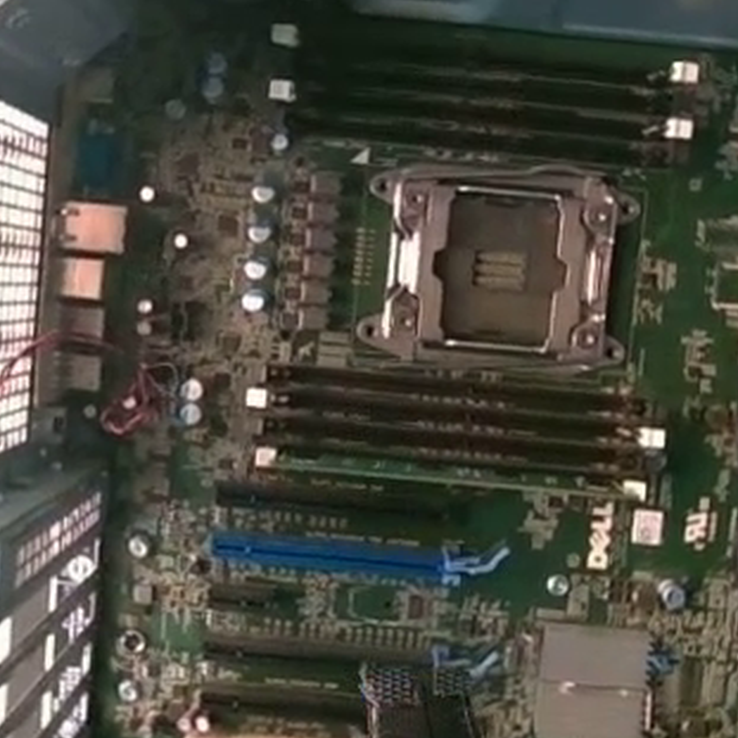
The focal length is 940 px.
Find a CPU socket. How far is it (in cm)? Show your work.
Location: (499, 250)
Endpoints: (391, 263), (612, 267)
Apparent size = sqrt((612 - 391)**2 + (267 - 263)**2) = 221 px
True size ~ 8.4 cm
Distance = focal length * true size / apparent size = 940 * 8.4 / 221 = 35.7 cm
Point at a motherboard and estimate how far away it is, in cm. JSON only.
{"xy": [452, 278], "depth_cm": 35.8}
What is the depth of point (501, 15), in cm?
34.6
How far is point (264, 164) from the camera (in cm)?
36.0
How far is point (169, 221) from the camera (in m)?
0.361
